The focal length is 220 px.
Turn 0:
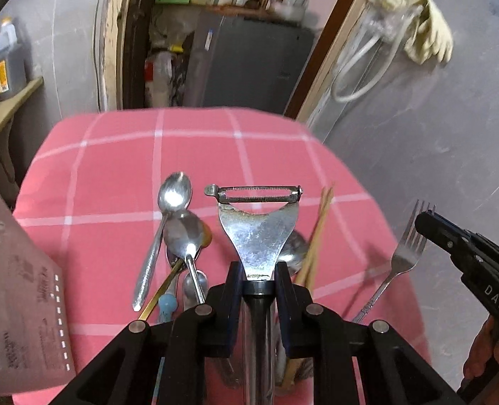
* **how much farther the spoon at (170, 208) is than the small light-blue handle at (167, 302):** 5.0 cm
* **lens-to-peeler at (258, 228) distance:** 13.0 cm
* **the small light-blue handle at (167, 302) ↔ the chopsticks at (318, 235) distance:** 15.8 cm
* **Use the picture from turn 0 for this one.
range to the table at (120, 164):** 21.5 cm
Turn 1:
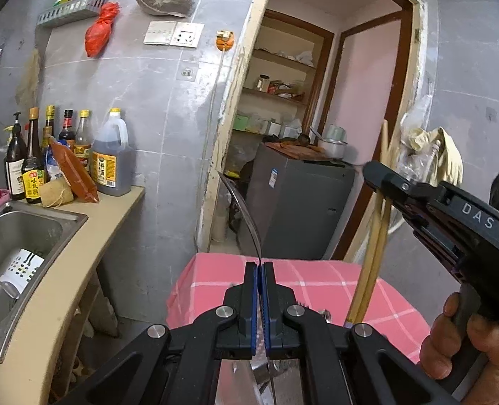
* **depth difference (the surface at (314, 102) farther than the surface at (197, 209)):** 106.8 cm
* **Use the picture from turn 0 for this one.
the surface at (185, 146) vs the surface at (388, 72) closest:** the surface at (185, 146)
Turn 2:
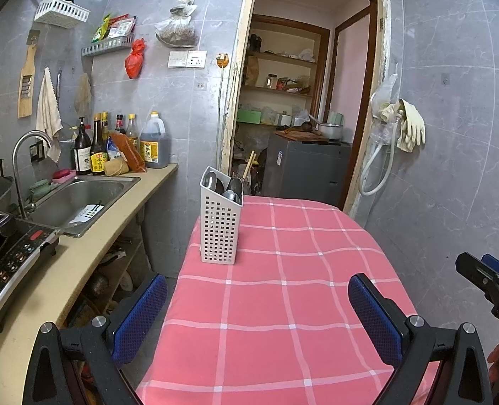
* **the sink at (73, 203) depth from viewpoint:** 70.2 cm
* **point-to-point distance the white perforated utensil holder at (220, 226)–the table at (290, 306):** 18.8 cm
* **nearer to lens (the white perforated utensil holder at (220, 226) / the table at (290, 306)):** the table
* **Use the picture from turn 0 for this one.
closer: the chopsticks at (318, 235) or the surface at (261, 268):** the surface at (261, 268)
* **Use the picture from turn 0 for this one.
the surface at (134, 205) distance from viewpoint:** 20.2 cm
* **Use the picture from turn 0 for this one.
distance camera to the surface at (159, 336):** 6.6 cm
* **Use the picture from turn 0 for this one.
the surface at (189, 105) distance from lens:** 125.3 cm
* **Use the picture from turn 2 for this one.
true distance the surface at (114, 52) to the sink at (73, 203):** 74.1 cm
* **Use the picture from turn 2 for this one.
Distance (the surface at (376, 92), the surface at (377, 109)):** 9.5 cm
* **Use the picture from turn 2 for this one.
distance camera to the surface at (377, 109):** 89.4 cm
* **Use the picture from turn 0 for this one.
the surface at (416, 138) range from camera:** 50.3 cm
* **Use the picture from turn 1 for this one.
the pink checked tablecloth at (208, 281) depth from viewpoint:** 37.1 cm
